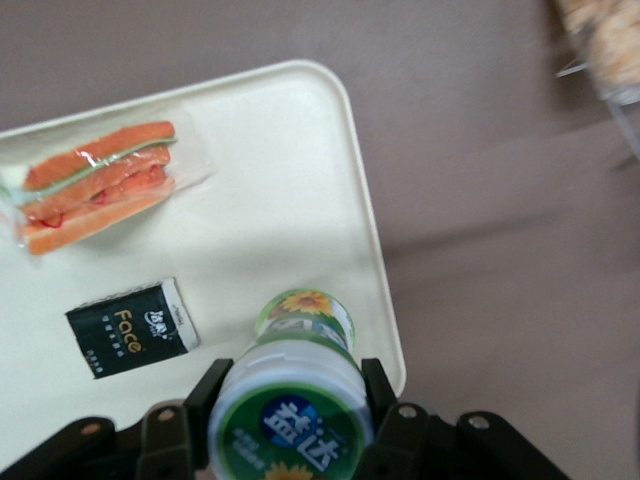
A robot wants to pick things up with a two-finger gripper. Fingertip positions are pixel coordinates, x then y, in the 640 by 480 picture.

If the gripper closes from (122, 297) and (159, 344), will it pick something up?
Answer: No

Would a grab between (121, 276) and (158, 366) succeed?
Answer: Yes

